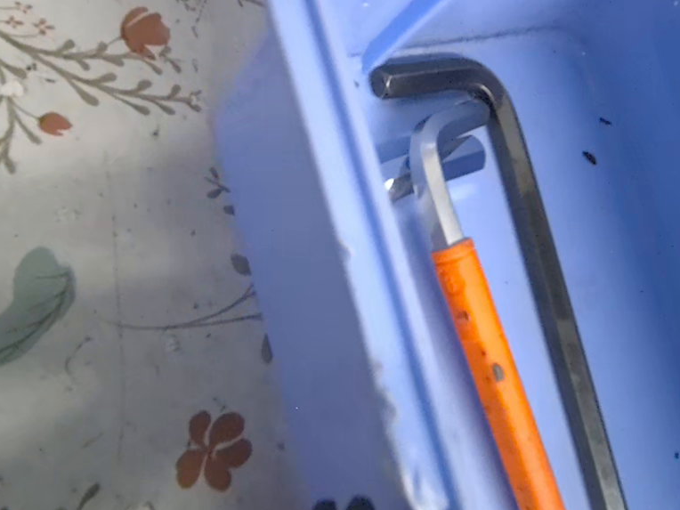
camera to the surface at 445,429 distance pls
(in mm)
83
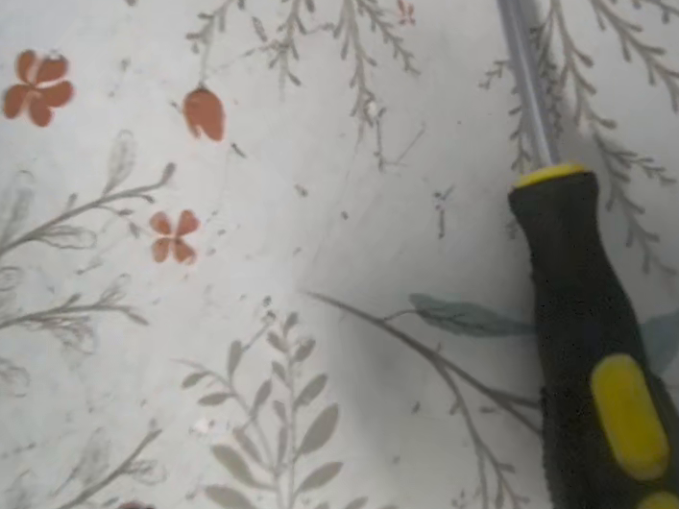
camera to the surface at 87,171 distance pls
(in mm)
148
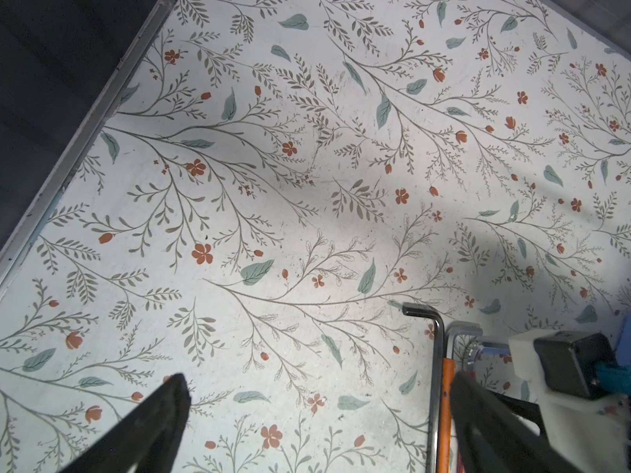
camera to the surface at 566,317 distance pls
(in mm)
306
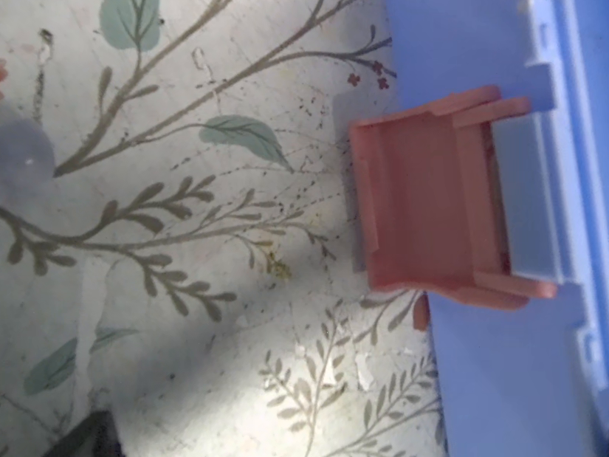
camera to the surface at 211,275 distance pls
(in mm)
140
